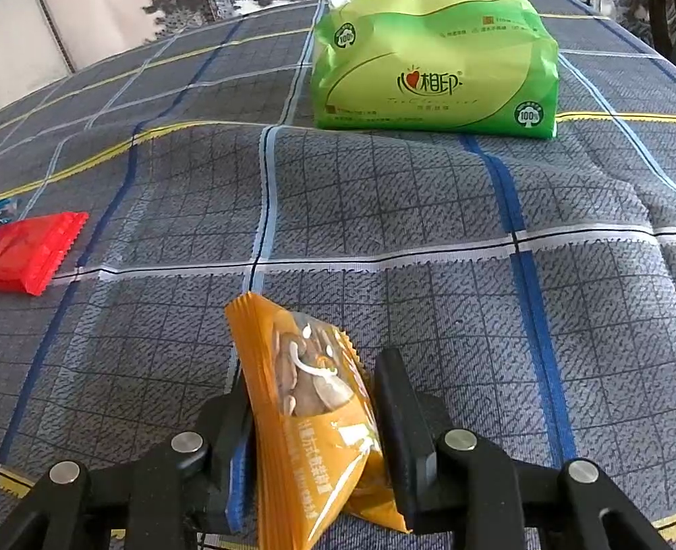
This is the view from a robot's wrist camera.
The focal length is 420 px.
> Tell me the distance between the camera and the green tissue pack seen at <434, 63>.
Close to 0.159 m.
> What's the extra depth of point <469, 44> beyond point <20, 528>?
Looks like 0.107 m.
> What is the true 3D distance from the green tissue pack seen at <434, 63> to point <20, 528>?
Roughly 0.200 m.
> Ranking point <94, 172> and point <370, 36> by distance from the camera, which comes out farther?
point <94, 172>
